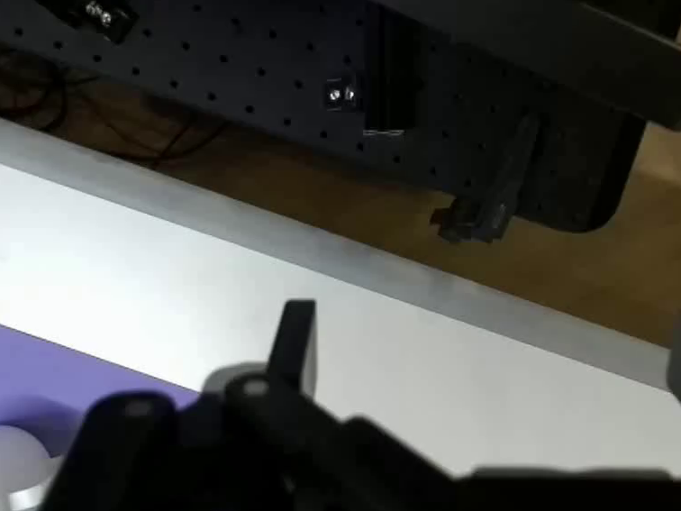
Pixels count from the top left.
1. From the mug at pixel (3, 470), how far is the surface at (177, 315)? Measure in m. No need to be exact.
0.17
2. Guess how far the mug at pixel (3, 470) is from the lens. Measure in m. No need to be exact.
0.51
3. Work out how far the surface at (303, 21) is from the surface at (370, 209). Measure in m. No need to be exact.
0.51
4. Farther one, the surface at (370, 209) or the surface at (346, 110)?
surface at (370, 209)
5. What's the camera depth reading for the surface at (594, 395)? Measure in m. No need to be exact.
0.57
6. How far is the surface at (74, 374) from me, looking through this camera? Measure in m. No need to be exact.
0.57
